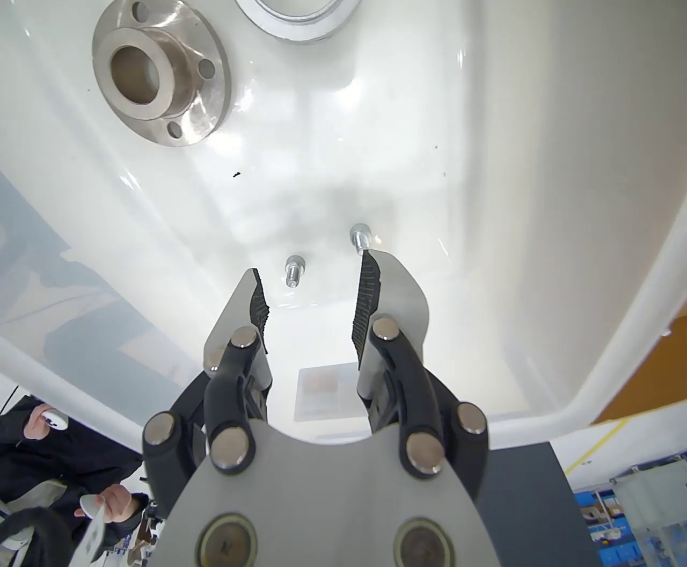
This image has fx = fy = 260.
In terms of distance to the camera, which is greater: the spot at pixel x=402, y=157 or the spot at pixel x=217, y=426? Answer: the spot at pixel x=402, y=157
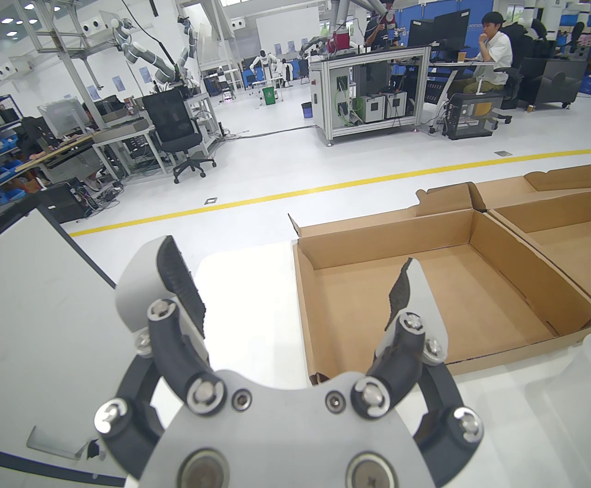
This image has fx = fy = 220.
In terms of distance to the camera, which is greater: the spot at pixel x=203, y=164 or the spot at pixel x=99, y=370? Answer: the spot at pixel x=203, y=164
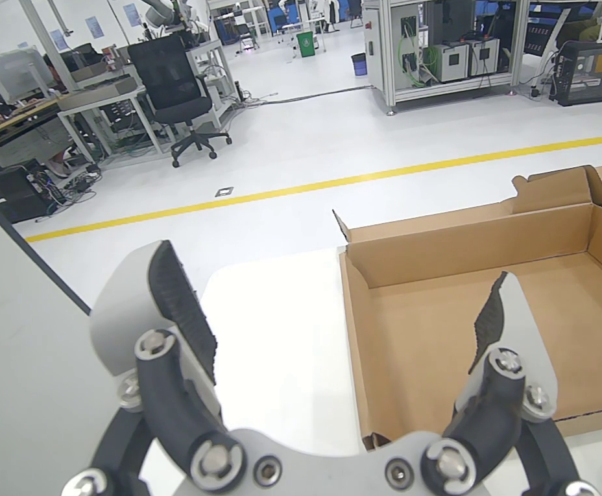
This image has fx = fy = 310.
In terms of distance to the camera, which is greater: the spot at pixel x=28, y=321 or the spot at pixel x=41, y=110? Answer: the spot at pixel x=41, y=110
